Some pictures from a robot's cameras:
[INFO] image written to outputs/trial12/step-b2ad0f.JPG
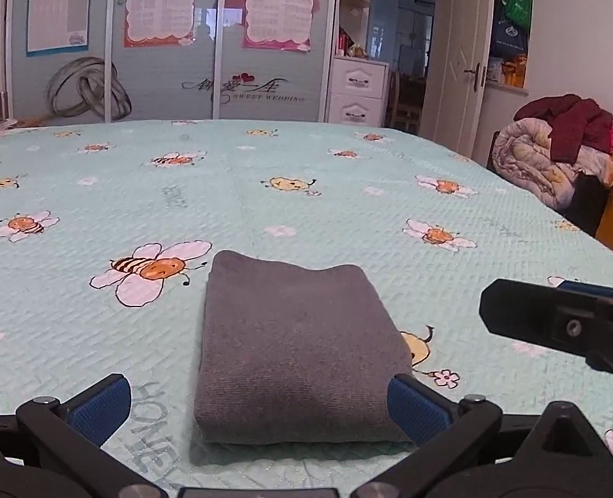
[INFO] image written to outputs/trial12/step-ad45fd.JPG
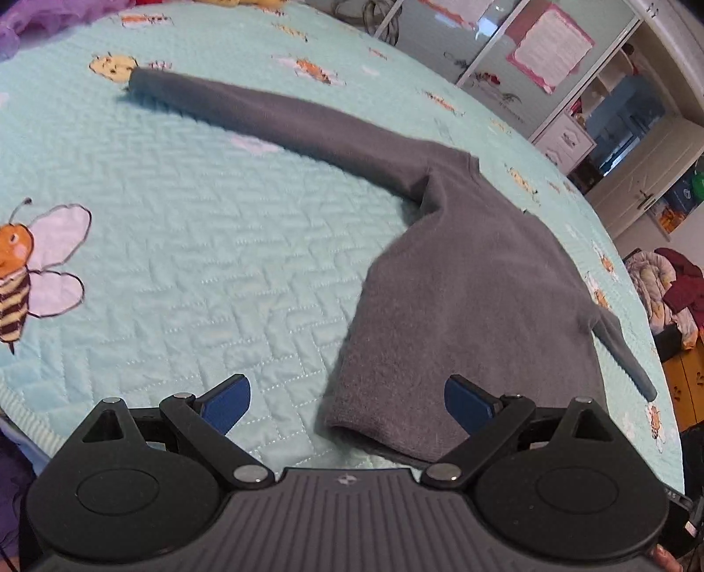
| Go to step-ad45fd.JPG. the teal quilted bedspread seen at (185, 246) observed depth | 19.4 cm |
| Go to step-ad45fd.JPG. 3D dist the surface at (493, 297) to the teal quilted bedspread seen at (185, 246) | 29.1 cm |
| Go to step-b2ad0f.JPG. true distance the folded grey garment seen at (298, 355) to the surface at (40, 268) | 42.0 cm |
